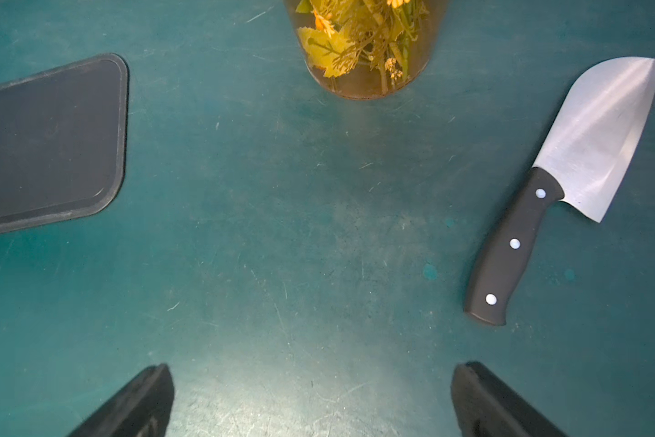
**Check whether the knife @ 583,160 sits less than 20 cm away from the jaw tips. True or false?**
False

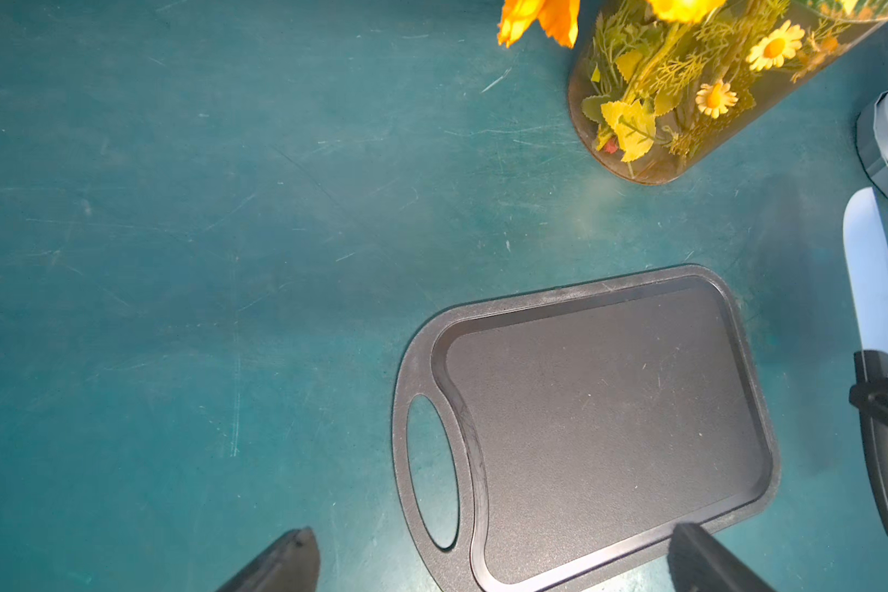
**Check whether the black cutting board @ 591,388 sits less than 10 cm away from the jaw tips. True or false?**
False

